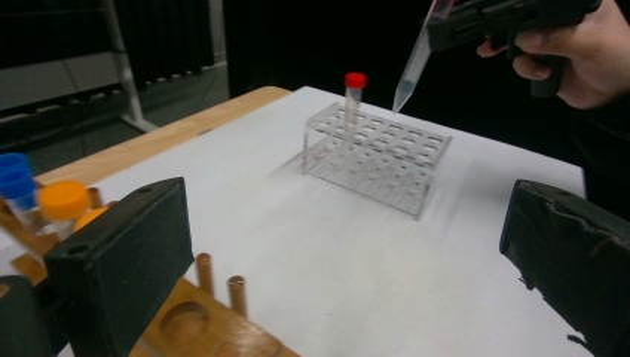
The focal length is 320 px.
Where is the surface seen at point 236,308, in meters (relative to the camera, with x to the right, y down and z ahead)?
(-0.048, 0.079, 0.196)

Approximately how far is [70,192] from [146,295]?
0.430ft

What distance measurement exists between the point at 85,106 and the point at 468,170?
7.175 feet

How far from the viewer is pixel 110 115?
1839 mm

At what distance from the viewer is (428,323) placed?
25.7cm

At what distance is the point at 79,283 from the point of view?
0.055 m

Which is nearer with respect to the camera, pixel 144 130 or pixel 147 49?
pixel 144 130

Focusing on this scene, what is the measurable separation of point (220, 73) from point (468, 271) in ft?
8.546

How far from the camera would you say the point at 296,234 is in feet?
1.078

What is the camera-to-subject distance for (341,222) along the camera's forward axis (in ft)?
1.139

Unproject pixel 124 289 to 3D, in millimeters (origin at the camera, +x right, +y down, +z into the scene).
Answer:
(-37, 22, 63)

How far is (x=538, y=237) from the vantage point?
0.074m

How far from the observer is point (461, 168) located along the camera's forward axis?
0.457m

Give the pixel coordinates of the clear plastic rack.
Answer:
(379, 152)

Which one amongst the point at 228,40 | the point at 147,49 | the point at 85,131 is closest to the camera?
the point at 228,40

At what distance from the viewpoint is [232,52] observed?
58.29 inches

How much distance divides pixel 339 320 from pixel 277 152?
0.859ft

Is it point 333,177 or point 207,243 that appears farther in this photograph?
point 333,177
